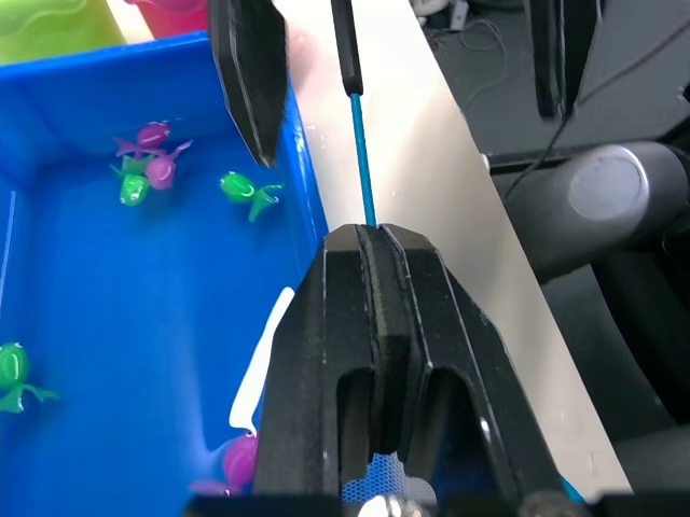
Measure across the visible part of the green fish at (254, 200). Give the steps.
Actual span ≈ 3.1 cm
Opposite edges: (223, 192), (273, 205)
Span in the image = √((273 − 223)² + (205 − 192)²) = 52 px
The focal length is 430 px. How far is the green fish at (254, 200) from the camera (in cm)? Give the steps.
Distance from the camera = focal length × actual span ÷ span in the image = 430 × 3.1 ÷ 52 = 25.6 cm
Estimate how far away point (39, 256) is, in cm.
26.1
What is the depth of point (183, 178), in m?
0.280
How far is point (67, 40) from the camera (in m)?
0.264
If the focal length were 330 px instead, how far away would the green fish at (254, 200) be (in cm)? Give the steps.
Distance from the camera = focal length × actual span ÷ span in the image = 330 × 3.1 ÷ 52 = 19.7 cm
